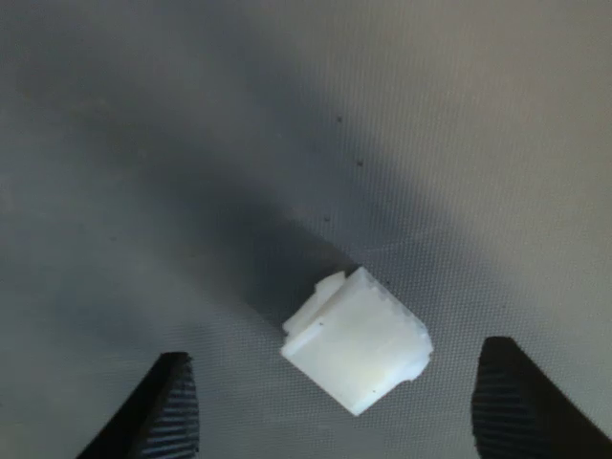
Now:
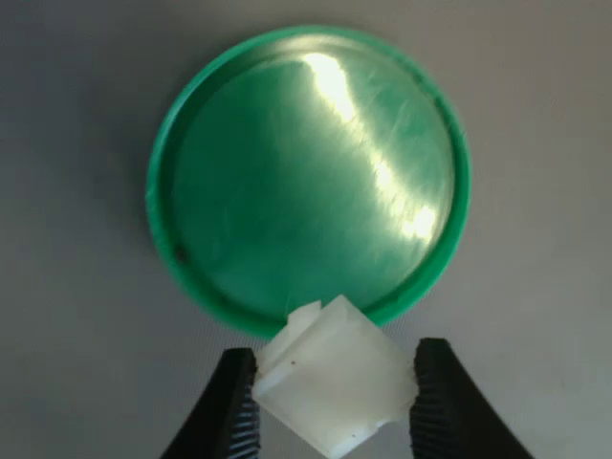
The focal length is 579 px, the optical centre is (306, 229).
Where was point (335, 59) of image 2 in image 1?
out of view
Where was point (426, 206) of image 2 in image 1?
out of view
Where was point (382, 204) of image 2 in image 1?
out of view
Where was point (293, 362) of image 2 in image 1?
moved
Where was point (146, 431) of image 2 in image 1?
out of view
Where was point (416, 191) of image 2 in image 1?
out of view
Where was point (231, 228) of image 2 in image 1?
out of view
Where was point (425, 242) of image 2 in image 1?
out of view
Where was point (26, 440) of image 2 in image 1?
out of view
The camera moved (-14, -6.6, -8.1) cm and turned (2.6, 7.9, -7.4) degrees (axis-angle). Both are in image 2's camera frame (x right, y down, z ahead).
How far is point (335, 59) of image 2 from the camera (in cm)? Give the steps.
Same point in image 1: out of view, so can't triangulate
Estimated depth ≈ 14.9 cm
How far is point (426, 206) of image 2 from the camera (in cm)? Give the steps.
Same point in image 1: out of view, so can't triangulate
Estimated depth ≈ 16.5 cm
